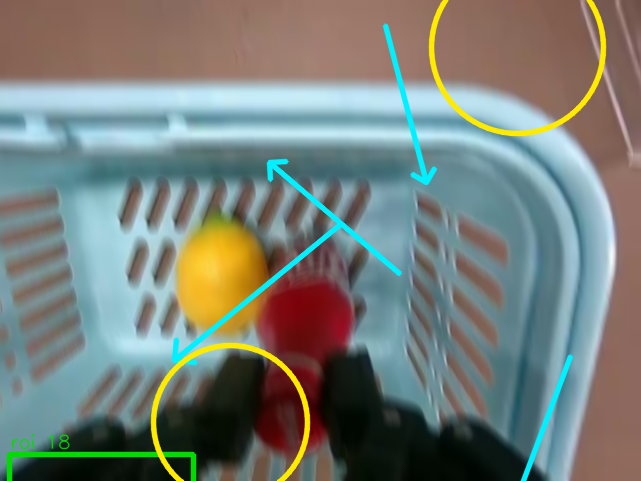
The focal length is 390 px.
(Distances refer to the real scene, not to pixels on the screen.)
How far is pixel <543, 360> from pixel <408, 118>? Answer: That's roughly 9.9 cm.
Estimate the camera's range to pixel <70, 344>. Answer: Maybe 30.0 cm.
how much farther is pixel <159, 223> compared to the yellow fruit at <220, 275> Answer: Around 4.9 cm deeper.
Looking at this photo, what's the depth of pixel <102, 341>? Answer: About 32.9 cm.
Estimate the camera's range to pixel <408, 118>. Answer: About 11.4 cm.
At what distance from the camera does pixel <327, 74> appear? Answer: That's 27.7 cm.
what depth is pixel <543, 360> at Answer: Its depth is about 13.9 cm.
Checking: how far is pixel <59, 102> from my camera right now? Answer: I'd estimate 11.8 cm.
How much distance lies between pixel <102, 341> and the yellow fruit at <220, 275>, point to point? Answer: Estimated: 15.0 cm.
